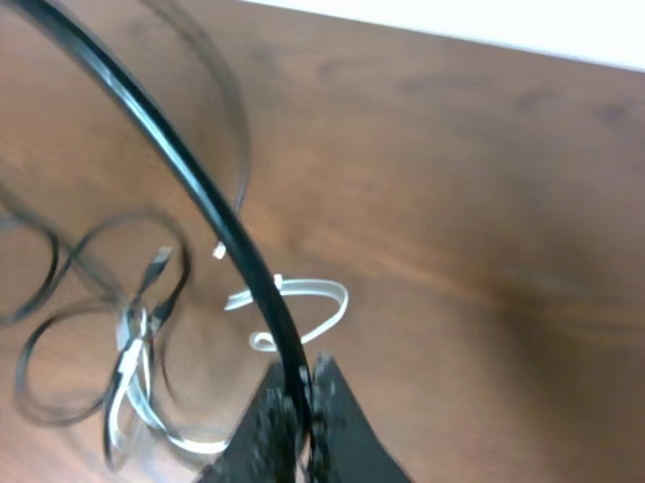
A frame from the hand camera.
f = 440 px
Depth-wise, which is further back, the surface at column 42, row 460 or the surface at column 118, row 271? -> It's the surface at column 118, row 271.
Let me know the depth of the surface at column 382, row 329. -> Its depth is about 41.8 centimeters.
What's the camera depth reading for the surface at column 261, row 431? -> Around 6.5 centimeters.
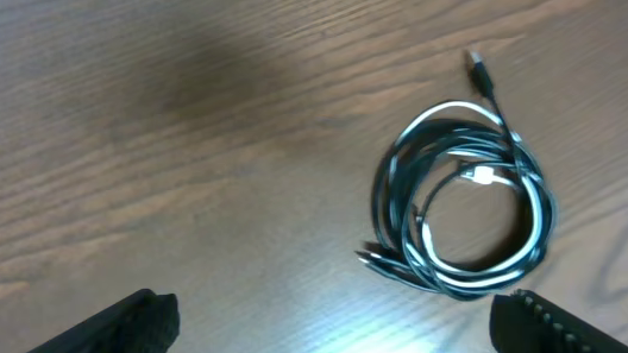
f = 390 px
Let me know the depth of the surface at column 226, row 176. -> Its depth is about 30.7 centimeters.
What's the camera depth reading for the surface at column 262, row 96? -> Around 31.9 centimeters.
